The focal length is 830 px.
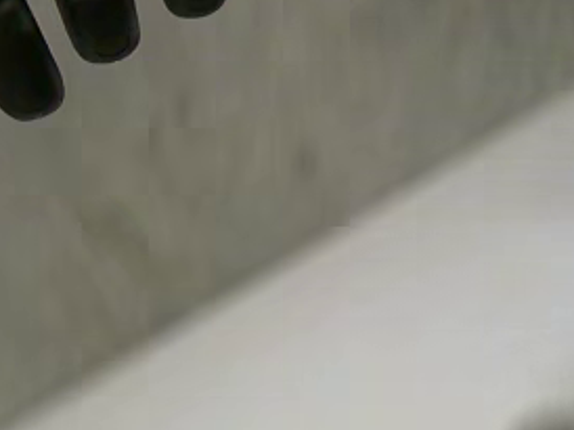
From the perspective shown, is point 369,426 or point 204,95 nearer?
point 369,426

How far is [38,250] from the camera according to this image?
672 millimetres

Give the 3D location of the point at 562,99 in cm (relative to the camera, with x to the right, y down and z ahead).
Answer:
(28.9, -12.0, 85.8)

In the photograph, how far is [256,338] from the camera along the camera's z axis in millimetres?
609

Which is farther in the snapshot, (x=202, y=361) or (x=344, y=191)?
(x=344, y=191)

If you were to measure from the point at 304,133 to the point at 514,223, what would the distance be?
23.9 centimetres

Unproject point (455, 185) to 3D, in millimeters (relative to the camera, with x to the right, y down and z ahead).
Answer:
(153, -26, 744)

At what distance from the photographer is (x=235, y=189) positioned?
0.736 meters

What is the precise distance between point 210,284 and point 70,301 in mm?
120

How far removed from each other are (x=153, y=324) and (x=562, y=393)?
1.385ft

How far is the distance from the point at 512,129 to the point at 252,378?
1.420ft

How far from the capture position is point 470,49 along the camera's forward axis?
0.826m

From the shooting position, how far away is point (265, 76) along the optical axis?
0.741 m

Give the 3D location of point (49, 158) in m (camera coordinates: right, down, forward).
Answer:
(-0.186, -0.043, 0.671)

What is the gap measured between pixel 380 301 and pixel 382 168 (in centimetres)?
25.4

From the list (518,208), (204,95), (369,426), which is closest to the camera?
(369,426)

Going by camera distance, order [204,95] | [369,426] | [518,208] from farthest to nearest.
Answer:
[204,95], [518,208], [369,426]

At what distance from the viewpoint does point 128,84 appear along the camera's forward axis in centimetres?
69.3

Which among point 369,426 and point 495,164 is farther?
point 495,164

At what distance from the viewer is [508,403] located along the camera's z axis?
14.93 inches

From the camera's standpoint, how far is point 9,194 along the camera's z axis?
2.168 feet

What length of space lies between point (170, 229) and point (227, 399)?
0.222m

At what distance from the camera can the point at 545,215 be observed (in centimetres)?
57.6
